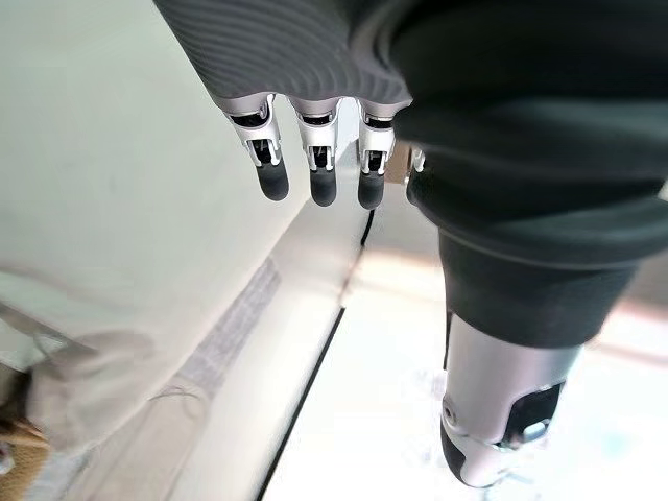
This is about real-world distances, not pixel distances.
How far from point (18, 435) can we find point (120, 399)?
0.153 m

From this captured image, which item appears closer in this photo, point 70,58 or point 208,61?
point 208,61

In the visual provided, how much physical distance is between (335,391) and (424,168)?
223.5cm

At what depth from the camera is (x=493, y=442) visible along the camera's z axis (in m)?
0.070

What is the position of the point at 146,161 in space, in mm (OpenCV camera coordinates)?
(-200, -106, 326)

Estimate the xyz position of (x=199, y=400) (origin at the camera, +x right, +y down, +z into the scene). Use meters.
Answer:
(-0.524, 0.479, 1.161)

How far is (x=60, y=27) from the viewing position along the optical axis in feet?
0.771

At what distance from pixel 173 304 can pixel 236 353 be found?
0.961 metres

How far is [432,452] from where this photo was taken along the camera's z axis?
1.876 m

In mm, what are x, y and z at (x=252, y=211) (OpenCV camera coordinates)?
(-142, -85, 492)

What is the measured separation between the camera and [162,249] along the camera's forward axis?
37.6 cm

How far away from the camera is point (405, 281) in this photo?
2380 mm

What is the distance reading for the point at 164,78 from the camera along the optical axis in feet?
1.029

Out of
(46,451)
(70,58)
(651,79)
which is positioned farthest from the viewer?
(46,451)

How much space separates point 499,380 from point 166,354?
51.8cm

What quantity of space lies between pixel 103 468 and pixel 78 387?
1.986 ft

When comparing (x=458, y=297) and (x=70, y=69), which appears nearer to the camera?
(x=458, y=297)

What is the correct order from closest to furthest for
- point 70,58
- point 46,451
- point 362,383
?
1. point 70,58
2. point 46,451
3. point 362,383

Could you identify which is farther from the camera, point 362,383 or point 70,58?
point 362,383

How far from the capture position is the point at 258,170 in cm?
15.6

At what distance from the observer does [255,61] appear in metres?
0.078

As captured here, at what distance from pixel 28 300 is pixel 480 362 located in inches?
17.78

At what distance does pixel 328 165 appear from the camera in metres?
0.158
